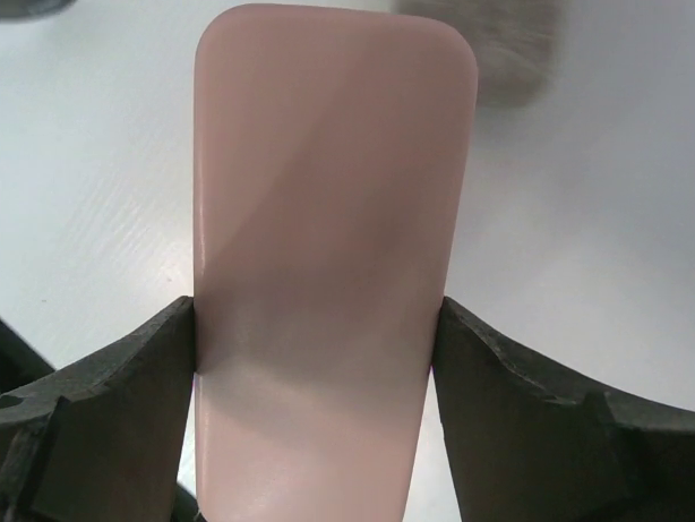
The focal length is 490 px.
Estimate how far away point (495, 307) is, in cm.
23.9
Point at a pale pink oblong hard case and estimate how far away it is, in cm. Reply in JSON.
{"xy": [336, 88], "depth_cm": 10.7}
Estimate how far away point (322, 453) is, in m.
0.137
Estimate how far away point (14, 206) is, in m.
0.289
